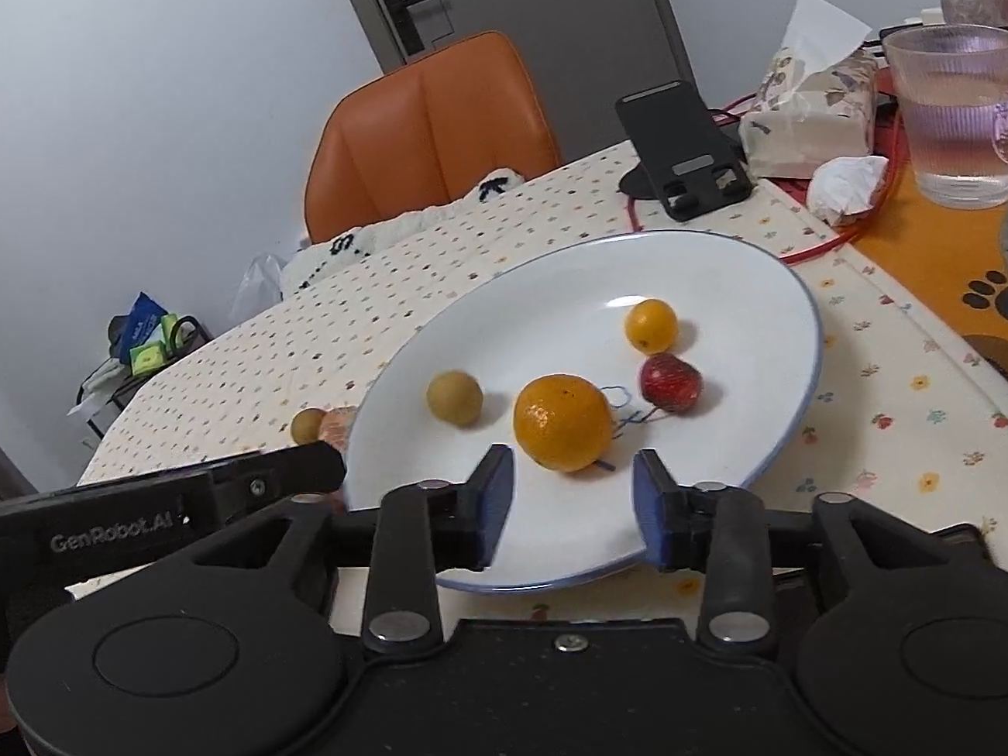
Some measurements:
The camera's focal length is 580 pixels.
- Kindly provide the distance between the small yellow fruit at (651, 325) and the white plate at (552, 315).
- 67 millimeters
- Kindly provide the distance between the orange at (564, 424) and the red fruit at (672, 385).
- 46 millimeters
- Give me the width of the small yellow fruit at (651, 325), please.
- 25 millimeters
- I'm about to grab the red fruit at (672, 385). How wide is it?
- 26 millimeters
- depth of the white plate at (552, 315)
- 309 millimeters
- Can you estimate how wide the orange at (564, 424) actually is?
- 37 millimeters
